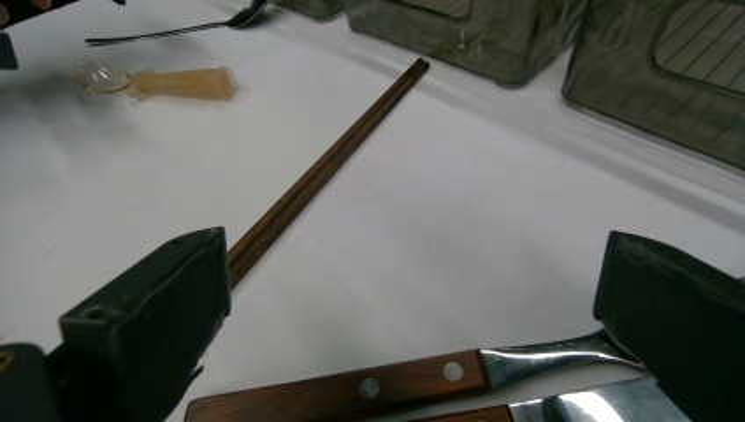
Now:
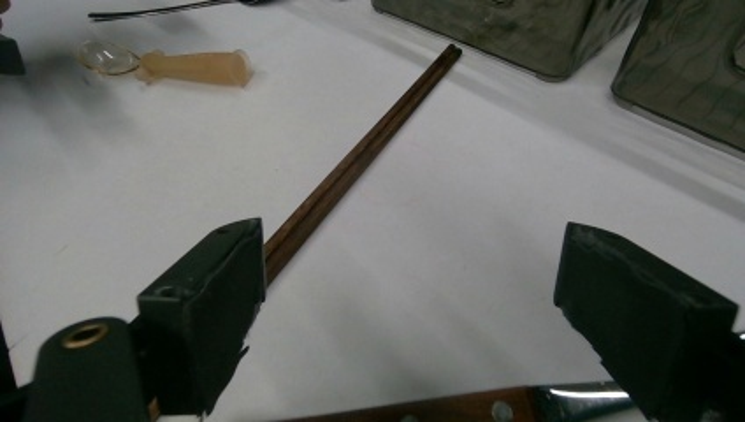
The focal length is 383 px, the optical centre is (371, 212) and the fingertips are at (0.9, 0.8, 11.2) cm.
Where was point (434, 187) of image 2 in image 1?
[401, 182]
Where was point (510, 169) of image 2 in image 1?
[470, 165]
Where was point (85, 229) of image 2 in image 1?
[75, 230]
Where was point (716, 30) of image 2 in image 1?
[640, 39]
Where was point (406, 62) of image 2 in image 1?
[379, 75]
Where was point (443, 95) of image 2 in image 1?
[412, 103]
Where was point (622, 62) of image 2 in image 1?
[568, 69]
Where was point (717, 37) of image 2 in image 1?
[642, 45]
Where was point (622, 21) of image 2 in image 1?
[572, 34]
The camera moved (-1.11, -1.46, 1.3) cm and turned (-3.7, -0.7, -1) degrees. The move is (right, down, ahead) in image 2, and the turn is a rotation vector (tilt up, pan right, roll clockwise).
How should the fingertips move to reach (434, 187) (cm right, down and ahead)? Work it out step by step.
Same point in image 1: (401, 182)
Lens distortion: small
Corrected for the turn = (401, 182) rotated by (3.7, 0.7, 1) degrees = (407, 157)
Parallax in y = 157 - 187 = -30 px
Pixels from centre = 157 - 212 = -55 px
Depth = (focal length * move down - pixels from centre * move ahead) / parallax = (383 * (-1.46) - (-55) * 1.3) / (-30) = (-559.18 - (-71.5)) / (-30) = -487.68 / (-30) = 16.3 cm
Right of the camera = (x - centre x) * depth / focal length = (434 - 371) * 16.3 / 383 = 2.7 cm
Down from the camera = (y - centre y) * depth / focal length = (187 - 212) * 16.3 / 383 = -1.1 cm
Offset = (right, down, depth) - fingertips = (2.7, -1.1, 16.3) - (0.9, 0.8, 11.2) = (1.8, -1.9, 5.1) cm
If I closed now, would that point be between the fingertips? no
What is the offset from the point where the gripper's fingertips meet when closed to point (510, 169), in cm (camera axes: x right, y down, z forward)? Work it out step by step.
Same point in image 1: (470, 165)
Lens distortion: small
Corrected for the turn = (470, 165) rotated by (3.7, 0.7, 1) degrees = (477, 141)
Parallax in x = 477 - 510 = -33 px
Pixels from centre = 477 - 371 = 106 px
Depth = (focal length * move right - pixels from centre * move ahead) / parallax = (383 * (-1.11) - 106 * 1.3) / (-33) = (-425.13 - 137.8) / (-33) = -562.93 / (-33) = 17.1 cm
Right of the camera = (x - centre x) * depth / focal length = (510 - 371) * 17.1 / 383 = 6.2 cm
Down from the camera = (y - centre y) * depth / focal length = (169 - 212) * 17.1 / 383 = -1.9 cm
Offset = (right, down, depth) - fingertips = (6.2, -1.9, 17.1) - (0.9, 0.8, 11.2) = (5.3, -2.7, 5.9) cm
If I closed now, would that point be between the fingertips? no
